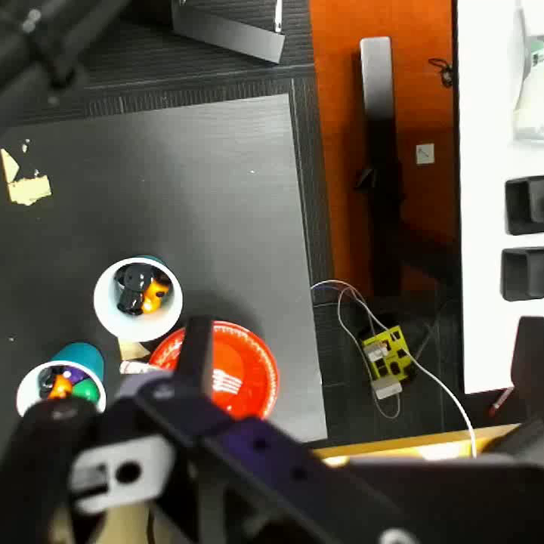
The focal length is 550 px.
Planning a pinch grasp on the cup near [143, 327]: how wide is it? Answer in m. Answer: 0.105 meters.
Camera-wise, the red bowl near [244, 363] or the cup near [143, 327], which is closer? Answer: The cup.
